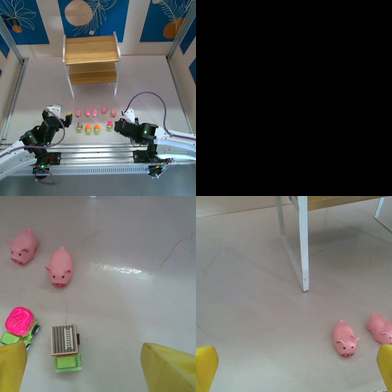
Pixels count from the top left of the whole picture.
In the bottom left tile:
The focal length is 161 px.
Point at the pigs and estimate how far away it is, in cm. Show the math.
Position in the image: (60, 267)
Edges: (52, 283), (69, 253)
Span in the image = sqrt((69 - 52)^2 + (283 - 253)^2) = 34 px
Actual span: about 4.5 cm
Depth = focal length * actual span / span in the image = 161 * 4.5 / 34 = 21.3 cm
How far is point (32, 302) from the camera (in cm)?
21.0
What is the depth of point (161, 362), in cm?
7.1
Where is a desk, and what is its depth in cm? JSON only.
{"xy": [123, 269], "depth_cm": 22.2}
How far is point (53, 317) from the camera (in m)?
0.203
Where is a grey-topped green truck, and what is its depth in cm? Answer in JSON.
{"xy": [65, 343], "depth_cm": 15.9}
